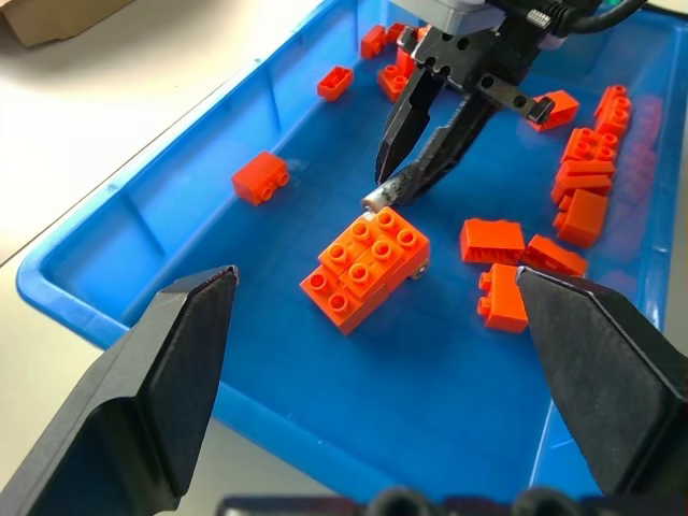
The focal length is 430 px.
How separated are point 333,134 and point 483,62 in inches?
4.35

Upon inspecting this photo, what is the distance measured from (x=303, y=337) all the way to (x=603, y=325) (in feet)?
0.48

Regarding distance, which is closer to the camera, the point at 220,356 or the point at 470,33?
the point at 220,356

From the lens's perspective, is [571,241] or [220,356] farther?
[571,241]

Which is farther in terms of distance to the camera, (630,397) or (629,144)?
(629,144)

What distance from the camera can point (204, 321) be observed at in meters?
0.08

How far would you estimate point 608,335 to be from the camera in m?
0.07

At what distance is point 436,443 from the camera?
0.569 feet

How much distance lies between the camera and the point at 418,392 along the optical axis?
185mm

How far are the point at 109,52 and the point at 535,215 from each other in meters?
0.34

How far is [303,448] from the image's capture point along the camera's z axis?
122mm

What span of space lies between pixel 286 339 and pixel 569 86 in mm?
273

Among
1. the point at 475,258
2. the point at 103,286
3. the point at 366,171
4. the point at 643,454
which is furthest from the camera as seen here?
the point at 366,171

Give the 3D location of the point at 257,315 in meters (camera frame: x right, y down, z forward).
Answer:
(-0.042, 0.027, 0.206)

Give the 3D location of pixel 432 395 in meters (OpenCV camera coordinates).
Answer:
(0.039, 0.059, 0.185)

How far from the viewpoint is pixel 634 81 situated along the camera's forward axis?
0.924 feet

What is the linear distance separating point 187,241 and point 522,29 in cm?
19.1

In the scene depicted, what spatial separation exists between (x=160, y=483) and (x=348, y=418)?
4.77 inches

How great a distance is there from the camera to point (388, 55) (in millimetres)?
327

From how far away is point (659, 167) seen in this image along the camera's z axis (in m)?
0.19

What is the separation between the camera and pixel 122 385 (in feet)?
0.20

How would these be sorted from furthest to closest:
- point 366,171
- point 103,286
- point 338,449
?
point 366,171
point 103,286
point 338,449

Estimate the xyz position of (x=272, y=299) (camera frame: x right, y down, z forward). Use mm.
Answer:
(-35, 20, 211)
